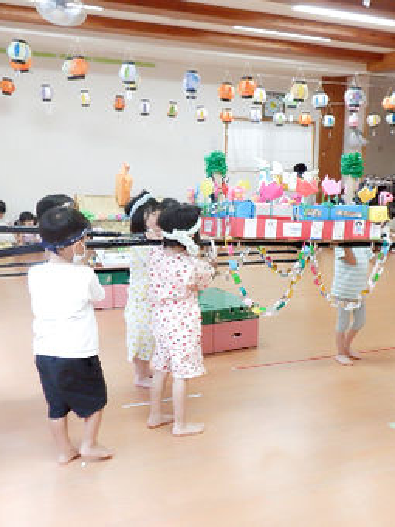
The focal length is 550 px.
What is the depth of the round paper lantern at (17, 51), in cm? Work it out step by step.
Endpoints: (6, 51), (31, 51)
Actual size ≈ 27.0 cm
Apparent size = 31 - 6 = 25 px
Depth = focal length · actual size / apparent size = 550 · 27.0 / 25 = 594.0 cm
